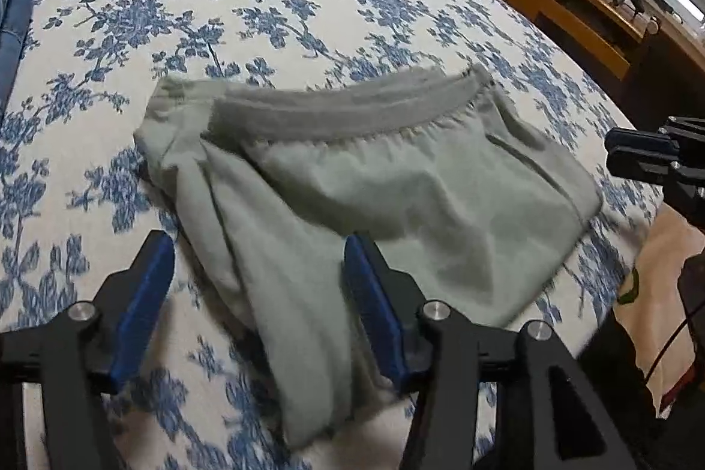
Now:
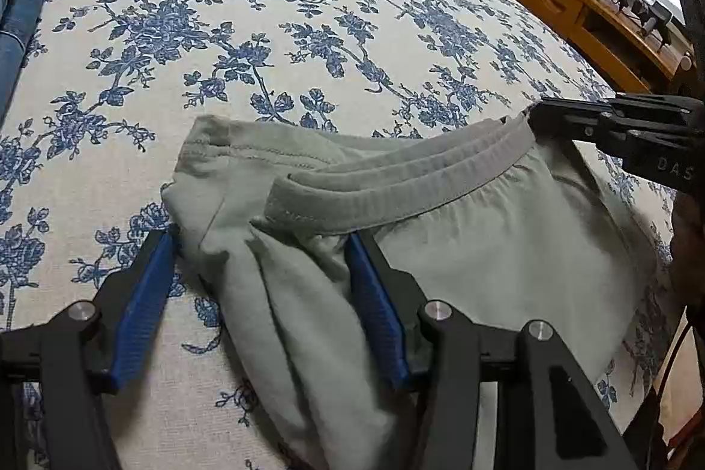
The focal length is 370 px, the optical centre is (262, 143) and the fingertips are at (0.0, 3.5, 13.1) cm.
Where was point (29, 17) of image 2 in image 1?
[23, 18]
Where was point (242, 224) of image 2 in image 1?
[189, 151]
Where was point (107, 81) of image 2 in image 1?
[90, 64]
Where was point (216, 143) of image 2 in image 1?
[174, 96]
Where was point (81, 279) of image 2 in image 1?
[74, 205]
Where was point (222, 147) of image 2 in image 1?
[178, 98]
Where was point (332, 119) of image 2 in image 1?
[271, 80]
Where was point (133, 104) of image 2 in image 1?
[112, 79]
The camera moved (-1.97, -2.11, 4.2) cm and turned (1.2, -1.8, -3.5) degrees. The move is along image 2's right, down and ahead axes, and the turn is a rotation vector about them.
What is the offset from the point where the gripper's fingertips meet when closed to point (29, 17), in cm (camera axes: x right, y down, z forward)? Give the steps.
In image 1: (23, 18)
Lens distortion: too large to triangulate
Depth ~ 19.4 cm
Right of the camera ~ -15.1 cm
Down from the camera ~ -8.1 cm
From the fingertips = (right, down, depth) - fingertips = (-15.1, -8.1, 19.4) - (0.0, 3.5, 13.1) = (-15.1, -11.6, 6.3) cm
Is that point where the fingertips would close? no
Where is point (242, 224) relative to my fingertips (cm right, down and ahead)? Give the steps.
In image 1: (189, 151)
Lens distortion: small
Corrected for the turn = (189, 151) rotated by (-1.2, 1.8, 3.5) degrees = (200, 155)
Disparity in y = 155 - 224 = -69 px
Pixels from centre = 155 - 143 = 12 px
Depth = (focal length * move down - pixels from centre * move ahead) / disparity = (370 * (-2.11) - 12 * 4.2) / (-69) = (-780.7 - 50.4) / (-69) = -831.1 / (-69) = 12.0 cm
Right of the camera = (x - centre x) * depth / focal length = (242 - 262) * 12.0 / 370 = -0.6 cm
Down from the camera = (y - centre y) * depth / focal length = (224 - 143) * 12.0 / 370 = 2.6 cm
From the fingertips = (right, down, depth) - fingertips = (-0.6, 2.6, 12.0) - (0.0, 3.5, 13.1) = (-0.6, -0.9, -1.1) cm
Is that point where the fingertips would close? maybe
